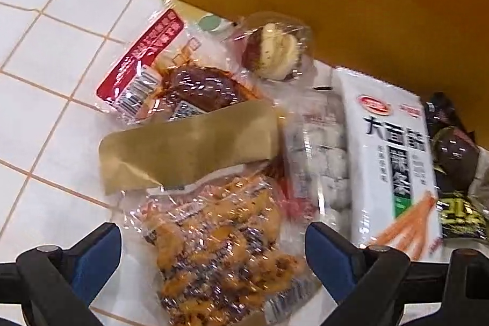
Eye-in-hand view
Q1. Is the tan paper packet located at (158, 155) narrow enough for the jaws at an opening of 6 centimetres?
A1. yes

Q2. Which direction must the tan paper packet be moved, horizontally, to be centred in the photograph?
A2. right

